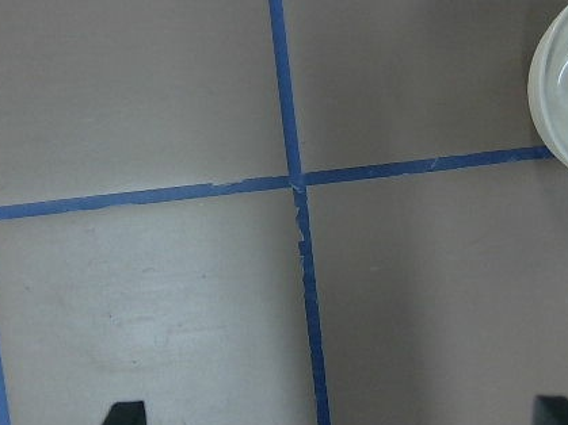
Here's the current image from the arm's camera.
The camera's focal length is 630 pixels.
camera-to-spot at 517,282 distance ... 48.5 cm.
estimated depth of the spot at 217,53 ... 45.3 cm.
Euclidean distance the spot at 517,282 to the spot at 217,53 ... 28.5 cm.
the spot at 102,339 depth (from camera) ... 47.5 cm.
distance camera to the spot at 182,107 ... 45.7 cm.
the spot at 99,209 depth ... 46.3 cm.
